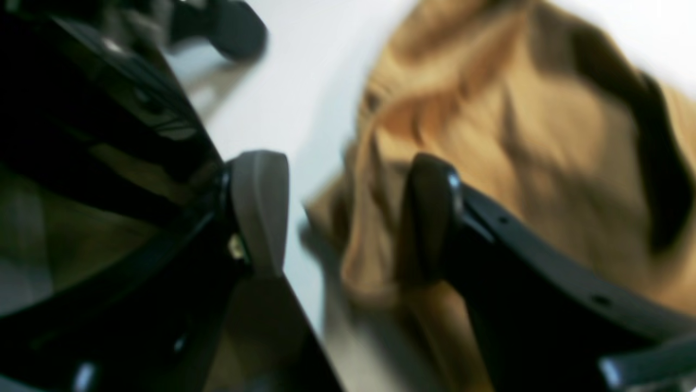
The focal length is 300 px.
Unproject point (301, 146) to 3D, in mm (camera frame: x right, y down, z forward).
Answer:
(-35, -37, 221)

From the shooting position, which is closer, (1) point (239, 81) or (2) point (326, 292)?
(2) point (326, 292)

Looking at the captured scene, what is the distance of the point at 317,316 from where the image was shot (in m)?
0.18

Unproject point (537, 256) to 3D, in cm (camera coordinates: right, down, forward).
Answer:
(4.0, 1.3, 6.3)

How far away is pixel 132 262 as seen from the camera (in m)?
0.06

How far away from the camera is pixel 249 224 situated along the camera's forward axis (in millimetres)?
82

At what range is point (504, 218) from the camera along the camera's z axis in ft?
0.25

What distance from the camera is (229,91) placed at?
0.25 m

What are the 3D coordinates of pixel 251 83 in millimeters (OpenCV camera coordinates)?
(-82, -95, 250)

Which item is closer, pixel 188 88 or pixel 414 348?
pixel 414 348

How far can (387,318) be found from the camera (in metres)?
0.17

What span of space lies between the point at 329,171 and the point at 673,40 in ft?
0.74

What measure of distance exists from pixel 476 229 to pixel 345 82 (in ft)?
0.60

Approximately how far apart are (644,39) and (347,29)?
7.76 inches

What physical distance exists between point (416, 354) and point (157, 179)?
1273 millimetres

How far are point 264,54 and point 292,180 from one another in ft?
0.40

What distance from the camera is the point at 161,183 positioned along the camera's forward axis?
3.765 feet

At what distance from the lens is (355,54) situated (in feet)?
0.76

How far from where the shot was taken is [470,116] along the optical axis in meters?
0.18

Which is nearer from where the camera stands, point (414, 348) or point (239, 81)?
point (414, 348)

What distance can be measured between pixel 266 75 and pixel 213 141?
0.07 m
